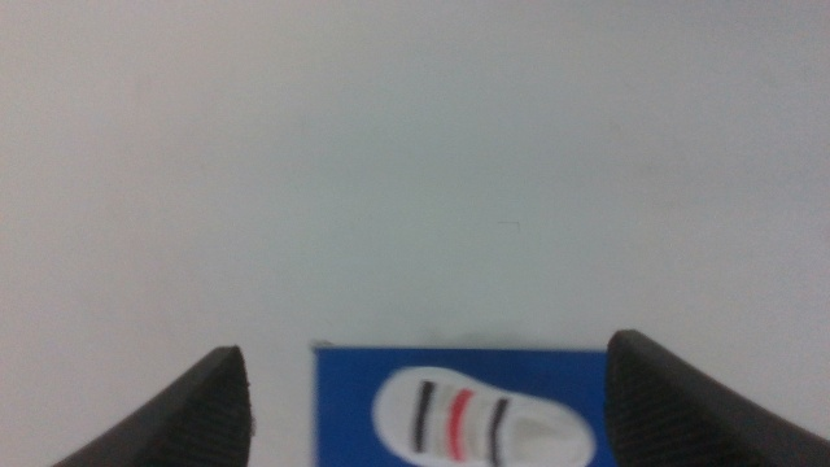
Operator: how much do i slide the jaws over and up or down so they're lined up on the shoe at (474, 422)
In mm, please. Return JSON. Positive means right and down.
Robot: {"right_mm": 32, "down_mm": 158}
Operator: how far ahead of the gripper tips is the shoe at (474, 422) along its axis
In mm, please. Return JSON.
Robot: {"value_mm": 187}
